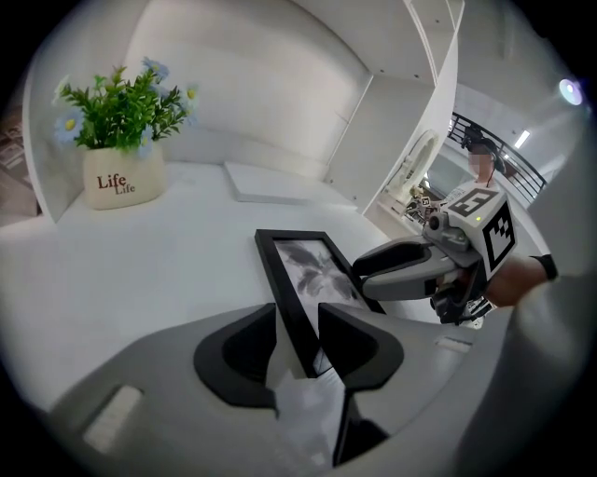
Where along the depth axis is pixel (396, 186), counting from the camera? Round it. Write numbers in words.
One hundred four centimetres
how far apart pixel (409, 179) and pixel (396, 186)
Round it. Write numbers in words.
Fifty-three centimetres
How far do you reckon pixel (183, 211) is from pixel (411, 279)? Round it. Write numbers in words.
Twenty-eight centimetres
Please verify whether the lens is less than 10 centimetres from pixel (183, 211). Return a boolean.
False
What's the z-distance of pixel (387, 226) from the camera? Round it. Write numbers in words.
Ninety-six centimetres
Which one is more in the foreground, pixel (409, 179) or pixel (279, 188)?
Pixel (279, 188)
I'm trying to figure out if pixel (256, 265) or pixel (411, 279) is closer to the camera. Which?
Pixel (411, 279)
